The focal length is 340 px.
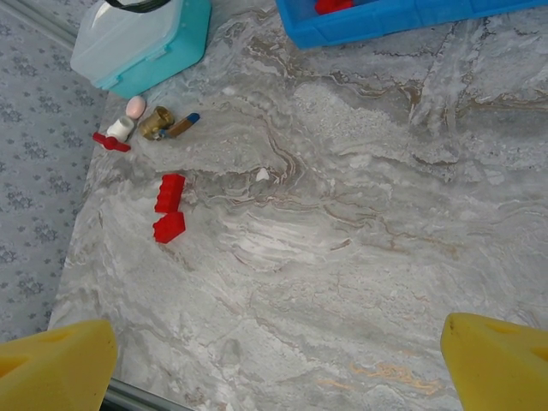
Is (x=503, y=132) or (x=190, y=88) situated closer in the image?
(x=503, y=132)

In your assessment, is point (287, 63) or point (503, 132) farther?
point (287, 63)

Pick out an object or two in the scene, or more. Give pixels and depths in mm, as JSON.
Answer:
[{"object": "long red brick", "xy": [170, 192], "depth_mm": 513}, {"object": "brass fitting", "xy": [157, 122], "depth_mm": 583}, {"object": "pale blue lidded box", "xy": [141, 43], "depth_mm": 572}, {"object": "short red brick", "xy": [169, 227], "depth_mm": 495}]

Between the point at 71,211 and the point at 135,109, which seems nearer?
the point at 135,109

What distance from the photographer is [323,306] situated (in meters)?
0.34

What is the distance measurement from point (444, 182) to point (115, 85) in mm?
646

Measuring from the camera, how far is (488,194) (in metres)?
0.28

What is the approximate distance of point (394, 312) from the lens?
296mm

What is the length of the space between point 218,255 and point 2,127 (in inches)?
23.39

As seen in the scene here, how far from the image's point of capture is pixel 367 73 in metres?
0.38

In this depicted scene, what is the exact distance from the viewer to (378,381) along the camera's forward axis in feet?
0.95

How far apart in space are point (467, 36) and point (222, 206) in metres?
0.34

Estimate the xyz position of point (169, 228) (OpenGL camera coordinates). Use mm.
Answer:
(-156, -33, -495)

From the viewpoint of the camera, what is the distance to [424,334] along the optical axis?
0.28 meters

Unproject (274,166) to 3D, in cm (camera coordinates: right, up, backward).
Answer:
(-0.1, 5.0, -42.8)

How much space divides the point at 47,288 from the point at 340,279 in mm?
693

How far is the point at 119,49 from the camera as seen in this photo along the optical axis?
1.941 feet

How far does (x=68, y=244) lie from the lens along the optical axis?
76.8 centimetres
